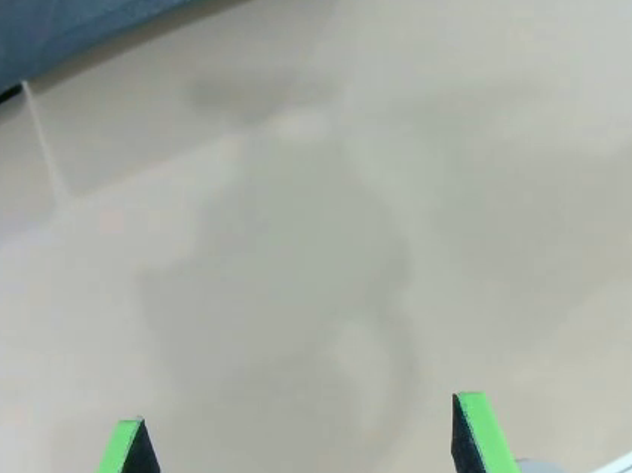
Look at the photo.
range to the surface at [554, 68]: 0.320 m.
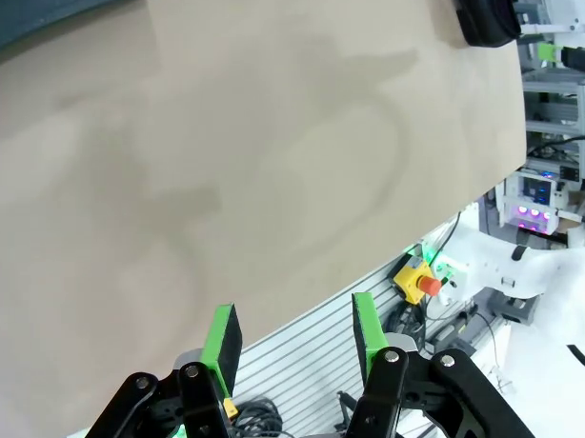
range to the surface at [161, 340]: 0.357 m.
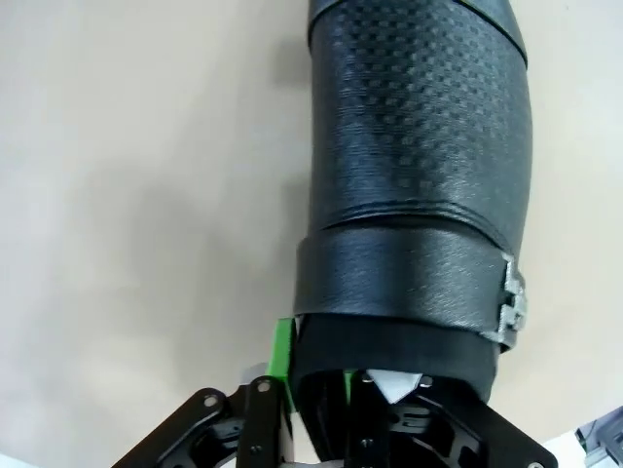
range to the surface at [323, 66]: 0.103 m.
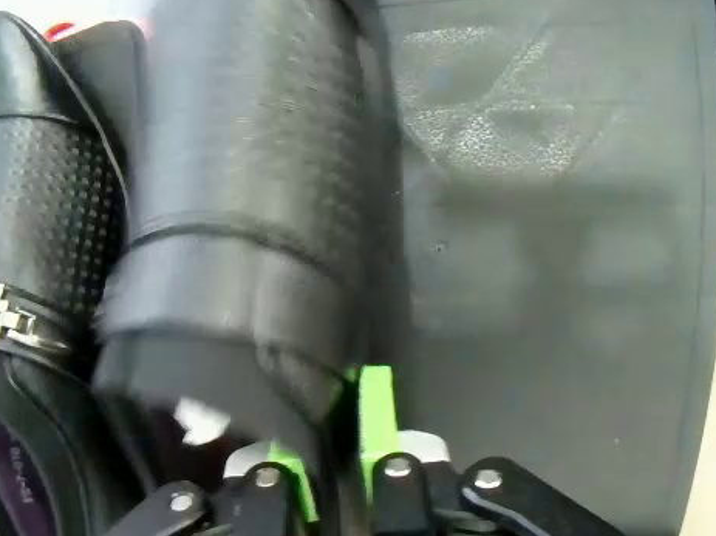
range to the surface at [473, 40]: 0.182 m.
